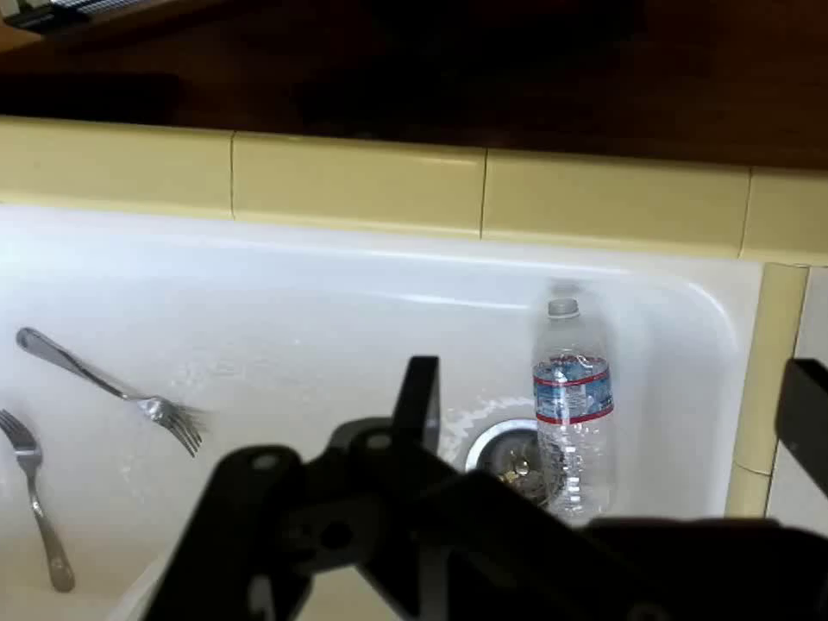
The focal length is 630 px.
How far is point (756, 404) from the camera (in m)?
0.43
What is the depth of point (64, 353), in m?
0.62
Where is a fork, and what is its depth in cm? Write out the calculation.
Position in the image: (28, 451)
Edge pixels: (5, 410), (74, 587)
Span in pixels = sqrt((74 - 5)^2 + (587 - 410)^2) = 190 px
Actual span ≈ 20.2 cm
Distance from the camera = focal length * actual span / span in pixels = 630 * 20.2 / 190 = 67.0 cm
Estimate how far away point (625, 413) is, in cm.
58.0
